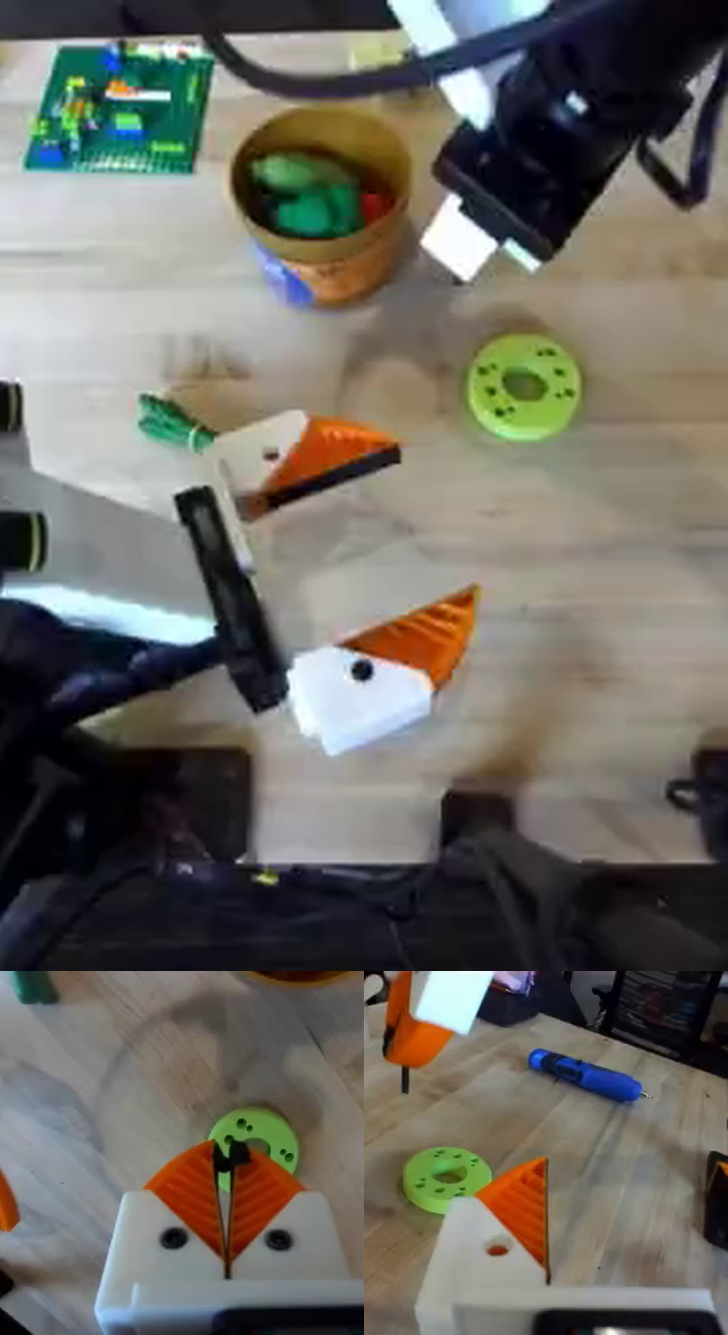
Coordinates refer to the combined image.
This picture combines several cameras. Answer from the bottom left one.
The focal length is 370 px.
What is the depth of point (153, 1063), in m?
0.34
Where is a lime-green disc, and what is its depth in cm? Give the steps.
Location: (267, 1138)
Opposite edges: (216, 1124), (297, 1146)
Size in pixels = √((297 - 216)² + (1146 - 1124)²) = 84 px
True size ≈ 8.0 cm
Depth = focal length · true size / size in pixels = 370 · 8.0 / 84 = 35.2 cm
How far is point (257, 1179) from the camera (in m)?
0.16
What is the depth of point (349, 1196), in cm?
39.2
